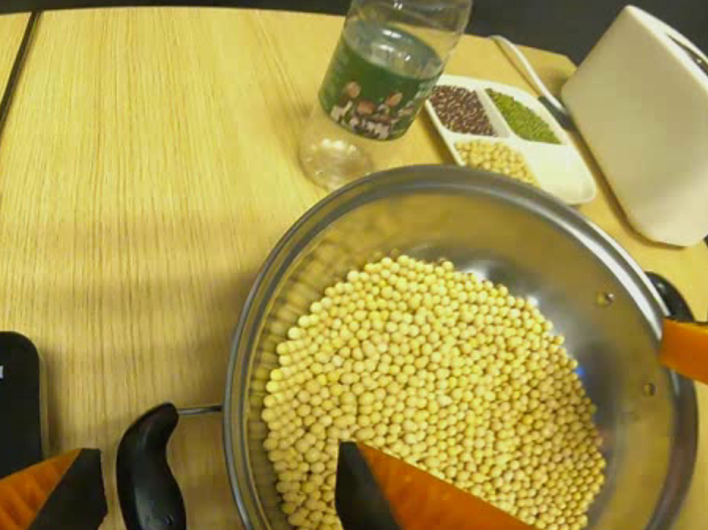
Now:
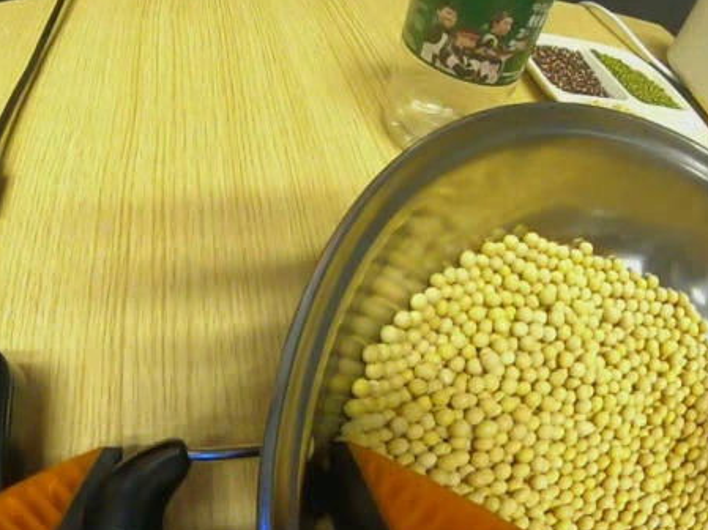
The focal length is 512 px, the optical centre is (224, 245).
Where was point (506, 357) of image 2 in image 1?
[381, 347]
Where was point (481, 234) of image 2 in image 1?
[365, 256]
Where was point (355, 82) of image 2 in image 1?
[279, 121]
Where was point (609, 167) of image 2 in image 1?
[468, 209]
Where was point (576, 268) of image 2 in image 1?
[438, 281]
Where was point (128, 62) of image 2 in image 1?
[91, 92]
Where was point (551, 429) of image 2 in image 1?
[416, 400]
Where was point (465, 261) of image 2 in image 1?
[351, 277]
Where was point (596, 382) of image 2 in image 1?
[452, 366]
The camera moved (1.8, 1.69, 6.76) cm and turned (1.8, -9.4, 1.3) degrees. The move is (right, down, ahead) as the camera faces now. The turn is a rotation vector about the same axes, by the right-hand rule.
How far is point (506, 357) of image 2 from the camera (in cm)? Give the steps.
In image 1: (381, 347)
Lens distortion: too large to triangulate
Depth by eye ~ 16.0 cm
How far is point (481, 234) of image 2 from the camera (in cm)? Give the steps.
In image 1: (365, 256)
Lens distortion: too large to triangulate
Depth by eye ~ 17.9 cm
